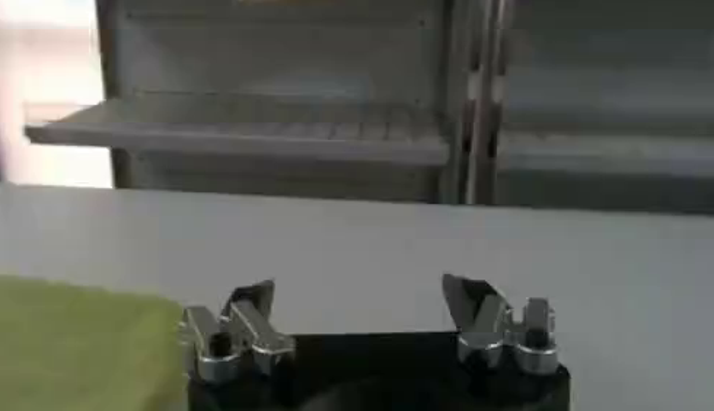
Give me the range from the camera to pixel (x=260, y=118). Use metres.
1.14 m.
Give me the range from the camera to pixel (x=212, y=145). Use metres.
1.01 m.
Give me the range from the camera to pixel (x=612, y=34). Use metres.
1.18 m.
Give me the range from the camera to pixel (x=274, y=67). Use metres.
1.30 m.
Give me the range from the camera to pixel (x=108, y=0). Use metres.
1.27 m.
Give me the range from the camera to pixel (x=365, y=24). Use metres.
1.23 m.
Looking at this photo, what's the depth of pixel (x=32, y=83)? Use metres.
1.68 m.
